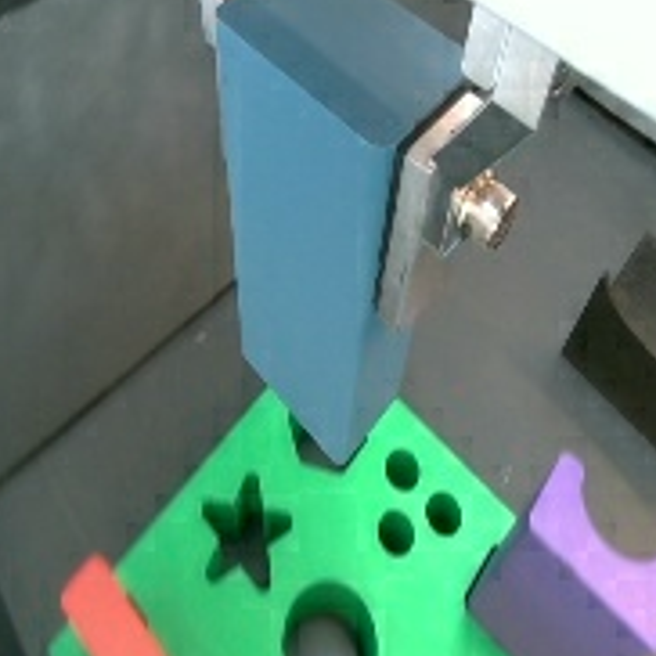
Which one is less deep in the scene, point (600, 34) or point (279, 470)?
point (600, 34)
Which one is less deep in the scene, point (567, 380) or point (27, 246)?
point (27, 246)
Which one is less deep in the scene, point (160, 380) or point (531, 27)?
point (531, 27)
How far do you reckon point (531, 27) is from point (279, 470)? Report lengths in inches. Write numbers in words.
twelve inches
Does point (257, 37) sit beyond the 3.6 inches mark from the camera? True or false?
true
